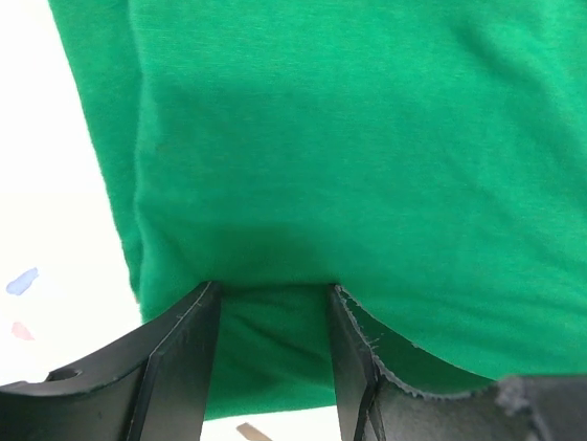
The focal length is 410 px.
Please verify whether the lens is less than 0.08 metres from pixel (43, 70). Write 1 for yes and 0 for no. 0
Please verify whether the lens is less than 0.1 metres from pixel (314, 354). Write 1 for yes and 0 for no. 0
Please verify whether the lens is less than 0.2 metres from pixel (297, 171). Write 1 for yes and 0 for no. 1
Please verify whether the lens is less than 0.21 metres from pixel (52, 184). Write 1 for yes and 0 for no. 1
